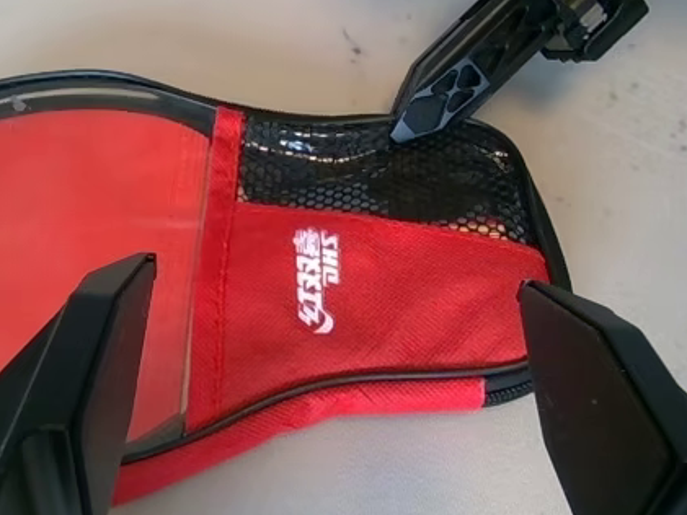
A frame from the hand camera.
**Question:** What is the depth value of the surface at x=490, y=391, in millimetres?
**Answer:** about 209 mm

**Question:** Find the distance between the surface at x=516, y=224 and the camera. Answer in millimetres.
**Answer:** about 232 mm

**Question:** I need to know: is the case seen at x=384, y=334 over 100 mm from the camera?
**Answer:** yes

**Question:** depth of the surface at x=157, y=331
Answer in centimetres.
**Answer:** about 21.1 cm

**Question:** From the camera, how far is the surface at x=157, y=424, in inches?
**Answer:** about 7.7 in

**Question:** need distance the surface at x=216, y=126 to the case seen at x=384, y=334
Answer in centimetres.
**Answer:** about 11.0 cm

